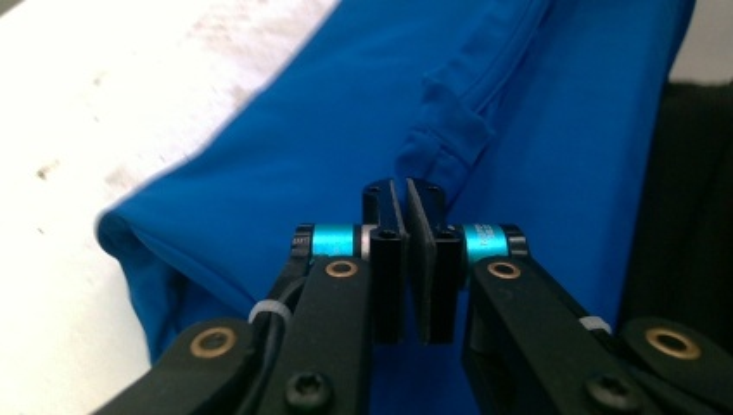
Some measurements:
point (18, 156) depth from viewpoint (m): 0.218
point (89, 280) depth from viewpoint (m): 0.156
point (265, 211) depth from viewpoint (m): 0.144
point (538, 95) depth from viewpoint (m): 0.157
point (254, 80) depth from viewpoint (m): 0.210
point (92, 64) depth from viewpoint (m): 0.260
